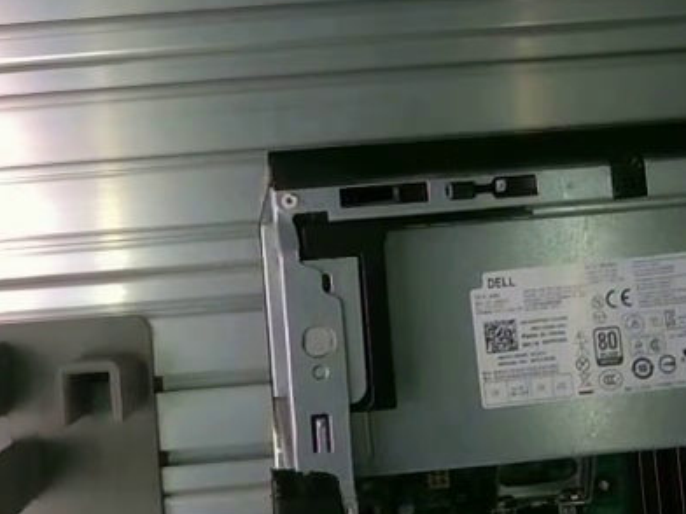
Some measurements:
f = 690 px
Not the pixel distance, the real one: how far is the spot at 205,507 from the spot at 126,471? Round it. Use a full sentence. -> The distance of the spot at 205,507 from the spot at 126,471 is about 2 inches.
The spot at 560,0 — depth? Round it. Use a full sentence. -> From the lens, the spot at 560,0 is about 16 inches away.
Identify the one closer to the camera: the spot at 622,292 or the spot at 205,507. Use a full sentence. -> Checking the spot at 622,292 against the spot at 205,507, the one with less depth is the spot at 622,292.
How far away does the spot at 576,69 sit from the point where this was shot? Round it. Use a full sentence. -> Seen from the camera, the spot at 576,69 lies at a depth of 16 inches.
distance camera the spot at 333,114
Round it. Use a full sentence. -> The spot at 333,114 appears at a camera distance of 15 inches.
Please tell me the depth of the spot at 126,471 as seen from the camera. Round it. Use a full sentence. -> The image puts the spot at 126,471 at a depth of 14 inches.
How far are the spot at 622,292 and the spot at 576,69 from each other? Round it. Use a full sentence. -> The 3D distance between the spot at 622,292 and the spot at 576,69 comes to 8 inches.
